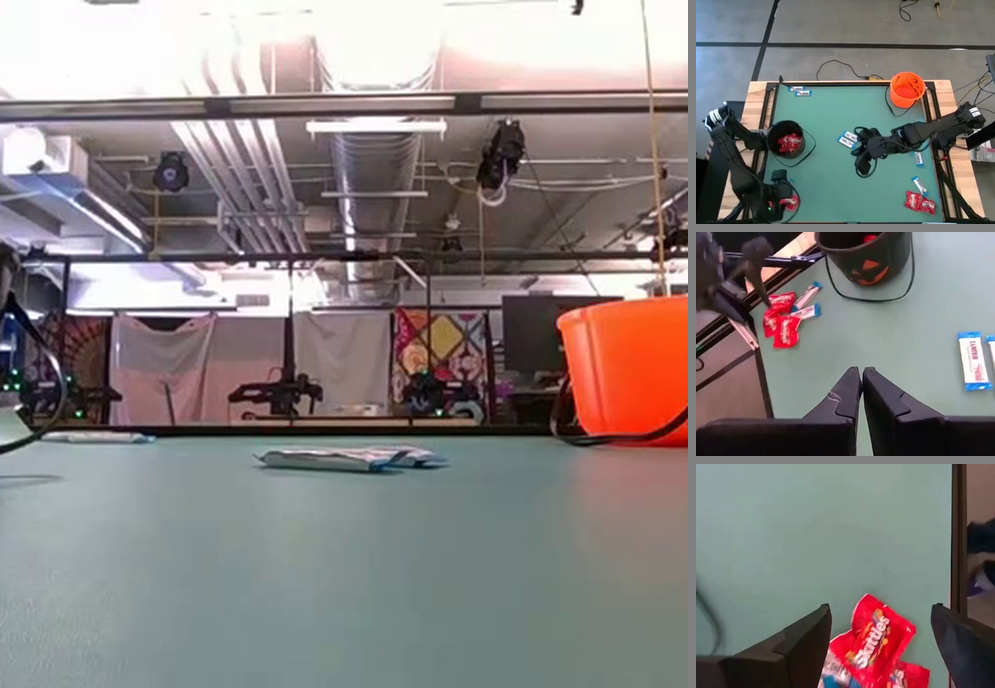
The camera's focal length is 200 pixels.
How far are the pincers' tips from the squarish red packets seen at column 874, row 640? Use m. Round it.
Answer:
0.12
